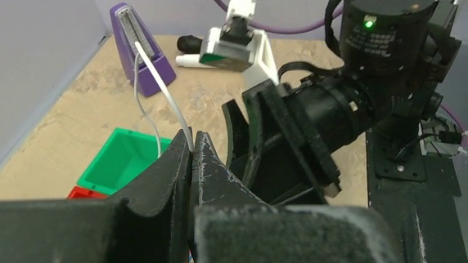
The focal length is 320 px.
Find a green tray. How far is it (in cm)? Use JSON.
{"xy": [128, 152], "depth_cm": 59.7}
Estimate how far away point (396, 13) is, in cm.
19.7
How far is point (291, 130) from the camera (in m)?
0.212
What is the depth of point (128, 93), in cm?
76.5
